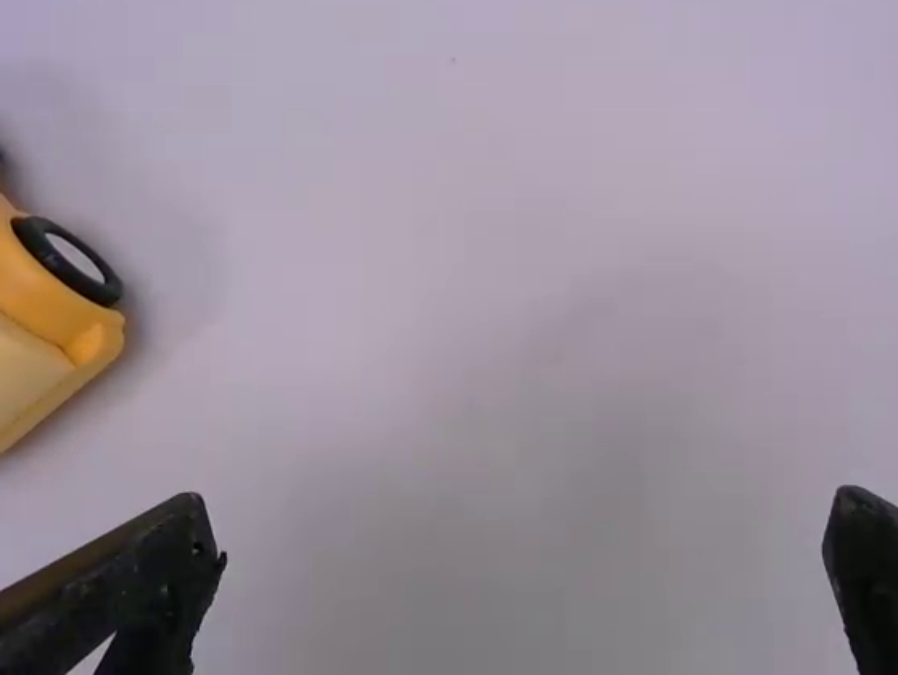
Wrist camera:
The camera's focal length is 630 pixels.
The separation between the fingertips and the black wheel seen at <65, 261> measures 0.119 m.
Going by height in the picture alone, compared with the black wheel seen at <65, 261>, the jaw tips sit lower.
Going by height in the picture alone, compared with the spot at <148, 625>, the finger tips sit higher.
